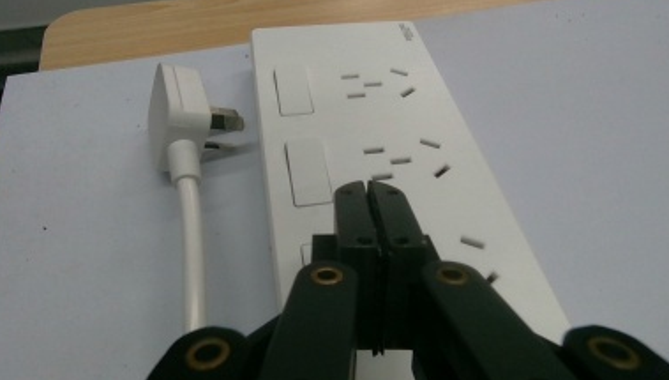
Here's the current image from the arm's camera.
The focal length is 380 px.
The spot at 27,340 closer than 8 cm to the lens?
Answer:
Nope
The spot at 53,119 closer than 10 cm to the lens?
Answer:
Nope
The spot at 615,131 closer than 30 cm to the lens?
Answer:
Yep
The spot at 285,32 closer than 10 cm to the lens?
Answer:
Nope
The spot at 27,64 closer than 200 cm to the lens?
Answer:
Yep
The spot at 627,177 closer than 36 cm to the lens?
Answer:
Yep
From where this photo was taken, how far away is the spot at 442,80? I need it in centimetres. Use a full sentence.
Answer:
The distance between the lens and the spot at 442,80 is 17.7 cm.
